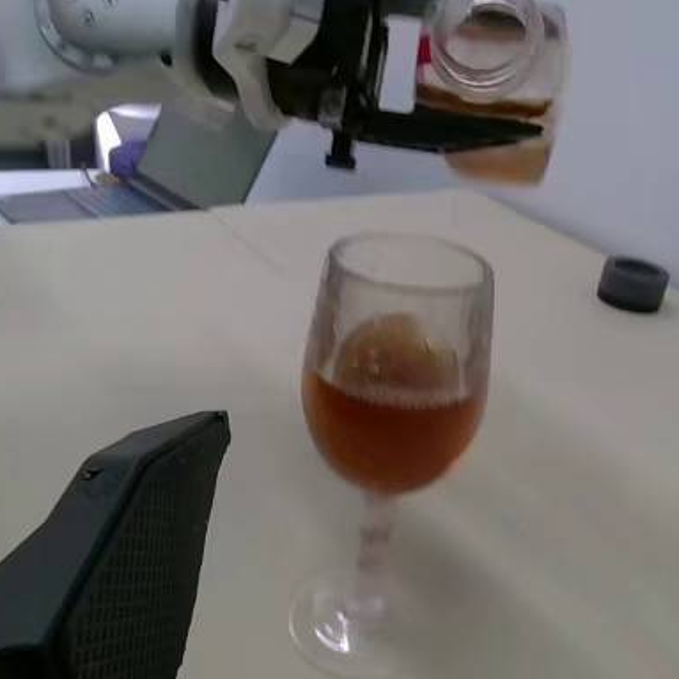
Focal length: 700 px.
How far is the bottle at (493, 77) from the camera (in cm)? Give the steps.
Actual size ≈ 5.7 cm
Edge pixels: (417, 65), (563, 88)
Size in the image = √((563 - 417)² + (88 - 65)²) = 148 px
Depth = focal length · actual size / size in the image = 700 · 5.7 / 148 = 27.0 cm
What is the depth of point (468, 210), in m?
0.88
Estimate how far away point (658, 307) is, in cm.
66.9
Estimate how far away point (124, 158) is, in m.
1.20
